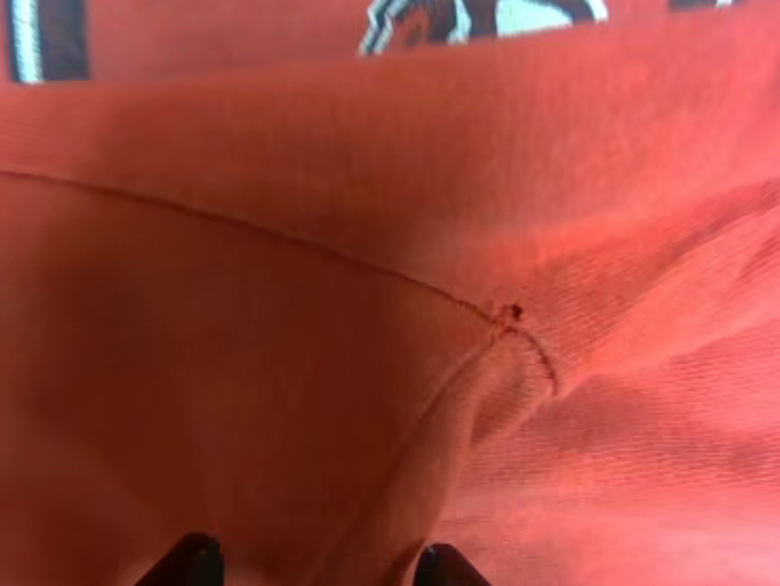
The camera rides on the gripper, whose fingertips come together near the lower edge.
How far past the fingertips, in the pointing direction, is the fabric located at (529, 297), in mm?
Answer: 23 mm forward.
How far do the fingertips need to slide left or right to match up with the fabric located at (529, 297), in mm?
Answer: It comes to 31 mm right.
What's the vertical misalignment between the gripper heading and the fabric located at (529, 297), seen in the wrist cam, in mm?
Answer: Jog 31 mm up.
